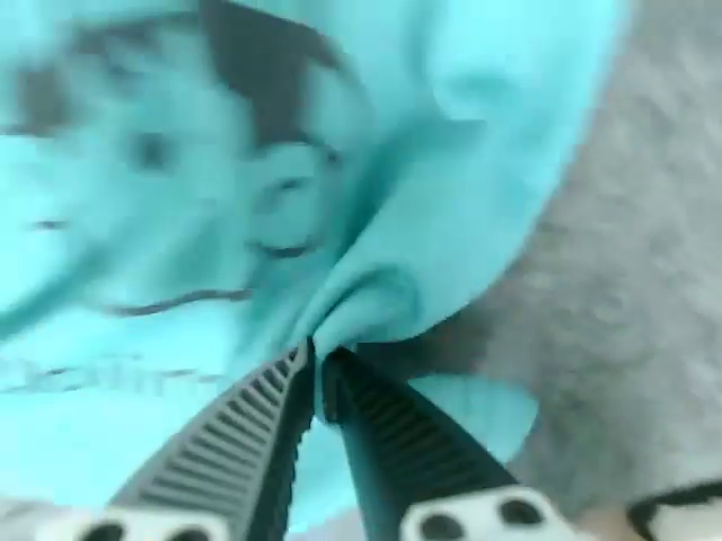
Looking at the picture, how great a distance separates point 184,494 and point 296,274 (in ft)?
0.238

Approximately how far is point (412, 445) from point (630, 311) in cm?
9.0

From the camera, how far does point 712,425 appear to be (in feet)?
0.510

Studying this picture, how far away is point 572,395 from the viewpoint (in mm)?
158

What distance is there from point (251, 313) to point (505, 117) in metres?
0.086

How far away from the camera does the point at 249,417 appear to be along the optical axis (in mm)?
99

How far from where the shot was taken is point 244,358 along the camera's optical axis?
0.148 m

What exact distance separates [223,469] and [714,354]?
0.466ft

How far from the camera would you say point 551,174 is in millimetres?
131

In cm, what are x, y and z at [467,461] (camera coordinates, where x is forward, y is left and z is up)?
(8.8, -1.9, -3.3)

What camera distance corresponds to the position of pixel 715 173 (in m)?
0.132

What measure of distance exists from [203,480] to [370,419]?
33mm

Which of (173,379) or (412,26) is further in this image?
(173,379)

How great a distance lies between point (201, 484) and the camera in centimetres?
8.2

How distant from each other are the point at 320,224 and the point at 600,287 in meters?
0.082

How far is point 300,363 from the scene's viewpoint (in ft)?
0.385

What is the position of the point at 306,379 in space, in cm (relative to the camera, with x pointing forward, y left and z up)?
(11.8, 1.2, -2.5)

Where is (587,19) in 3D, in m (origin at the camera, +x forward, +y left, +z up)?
(0.118, -0.053, 0.058)

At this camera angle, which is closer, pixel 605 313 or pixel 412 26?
pixel 412 26

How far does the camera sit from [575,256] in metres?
0.143

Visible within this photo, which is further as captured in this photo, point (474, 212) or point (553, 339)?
point (553, 339)
